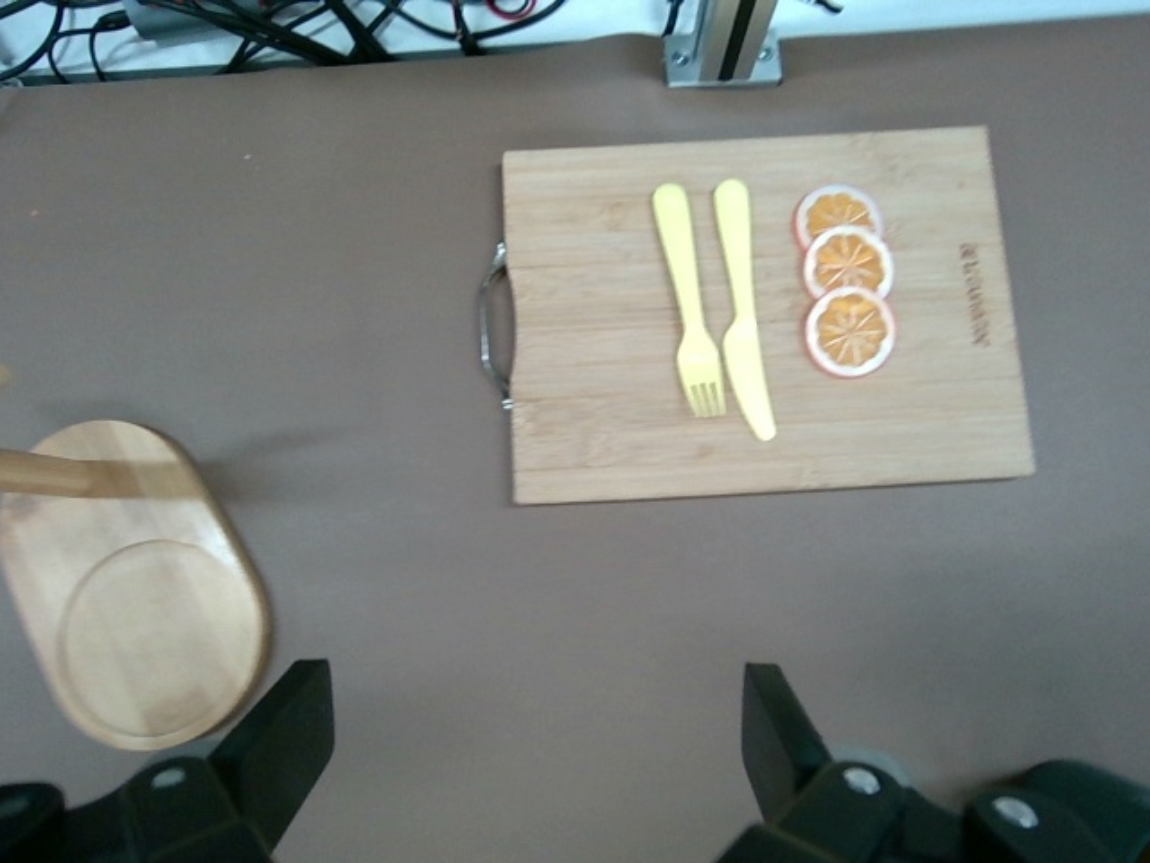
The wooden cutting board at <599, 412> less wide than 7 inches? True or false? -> False
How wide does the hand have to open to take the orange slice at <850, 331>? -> About 2.2 inches across.
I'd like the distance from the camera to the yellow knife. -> Close to 17.5 inches.
